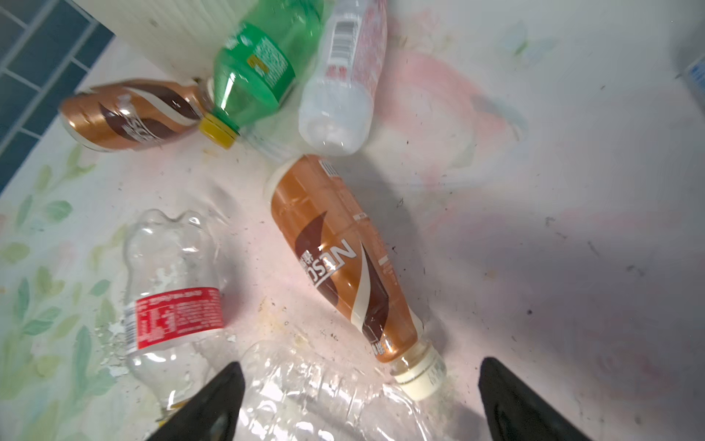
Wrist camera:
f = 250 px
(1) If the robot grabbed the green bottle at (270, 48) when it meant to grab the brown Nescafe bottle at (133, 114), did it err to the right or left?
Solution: right
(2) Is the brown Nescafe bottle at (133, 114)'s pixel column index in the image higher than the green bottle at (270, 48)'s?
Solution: no
